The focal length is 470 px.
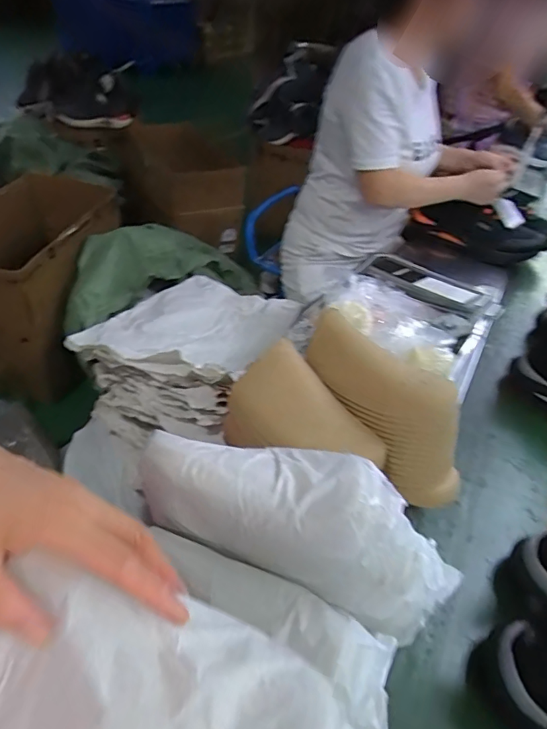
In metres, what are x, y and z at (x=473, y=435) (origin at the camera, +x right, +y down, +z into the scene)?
(0.302, 0.107, 0.704)

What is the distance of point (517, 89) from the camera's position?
54.89 inches

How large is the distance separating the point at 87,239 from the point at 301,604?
1.373 metres

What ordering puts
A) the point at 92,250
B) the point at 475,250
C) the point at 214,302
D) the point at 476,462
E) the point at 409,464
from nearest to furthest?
the point at 409,464, the point at 476,462, the point at 214,302, the point at 475,250, the point at 92,250

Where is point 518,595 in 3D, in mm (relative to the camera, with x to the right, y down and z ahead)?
(276, 260, 525)

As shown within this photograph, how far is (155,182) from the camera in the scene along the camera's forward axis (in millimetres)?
2102

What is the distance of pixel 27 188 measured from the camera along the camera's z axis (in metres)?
1.648

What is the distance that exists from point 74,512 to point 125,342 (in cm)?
62.0

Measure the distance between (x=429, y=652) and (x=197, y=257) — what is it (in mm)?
1235

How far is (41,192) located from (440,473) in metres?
1.694

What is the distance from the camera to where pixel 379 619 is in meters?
0.393

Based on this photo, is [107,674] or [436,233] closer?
[107,674]

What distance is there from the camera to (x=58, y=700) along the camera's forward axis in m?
0.230

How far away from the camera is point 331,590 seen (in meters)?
0.380

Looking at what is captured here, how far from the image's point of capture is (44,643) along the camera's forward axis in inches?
9.33

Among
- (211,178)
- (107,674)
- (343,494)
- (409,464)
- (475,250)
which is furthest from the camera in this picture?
(211,178)

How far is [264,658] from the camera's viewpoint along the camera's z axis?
9.85 inches

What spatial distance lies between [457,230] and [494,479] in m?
0.657

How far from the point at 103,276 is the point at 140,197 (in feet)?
2.989

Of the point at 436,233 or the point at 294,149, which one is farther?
the point at 294,149

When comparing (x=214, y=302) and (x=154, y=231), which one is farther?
(x=154, y=231)

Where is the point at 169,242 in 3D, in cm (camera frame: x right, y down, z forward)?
(-33.3, -39.1, 149.5)

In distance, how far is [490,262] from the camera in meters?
1.094
